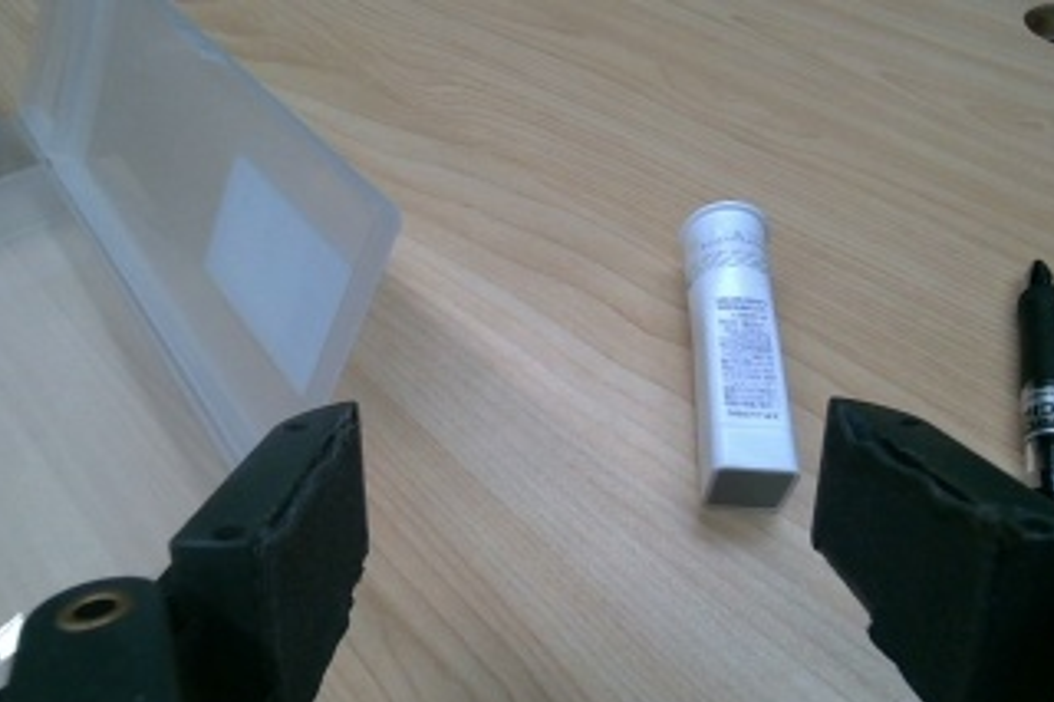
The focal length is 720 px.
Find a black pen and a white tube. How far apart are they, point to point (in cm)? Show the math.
Black pen: at (1045, 387), depth ≈ 18.6 cm
White tube: at (736, 351), depth ≈ 17.9 cm
Difference across the image ≈ 8.4 cm
Depth difference = 18.6 - 17.9 = 0.7 cm
Straight-line distance = sqrt(difference across the image^2 + depth difference^2) = sqrt(8.4^2 + 0.7^2) = 8.4 cm
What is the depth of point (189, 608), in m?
0.065
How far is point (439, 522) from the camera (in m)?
0.174
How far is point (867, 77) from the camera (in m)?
0.300
